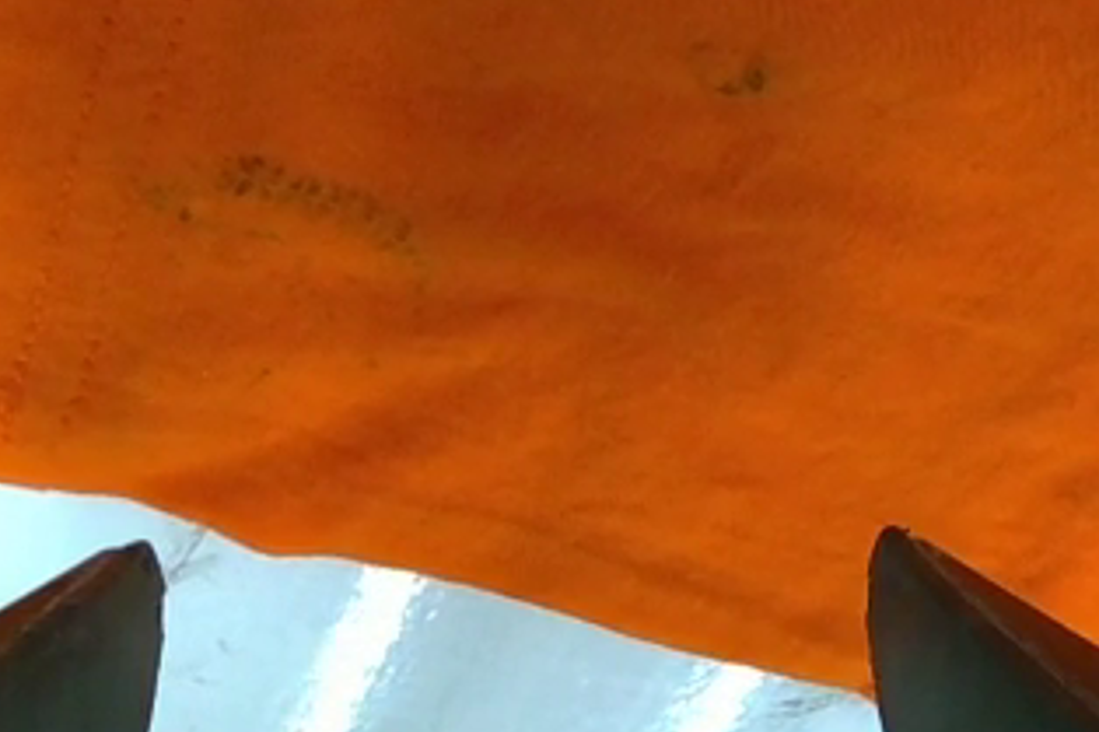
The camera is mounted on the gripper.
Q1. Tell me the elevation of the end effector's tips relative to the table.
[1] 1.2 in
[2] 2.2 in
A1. 1

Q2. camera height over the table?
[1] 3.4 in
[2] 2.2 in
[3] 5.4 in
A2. 3

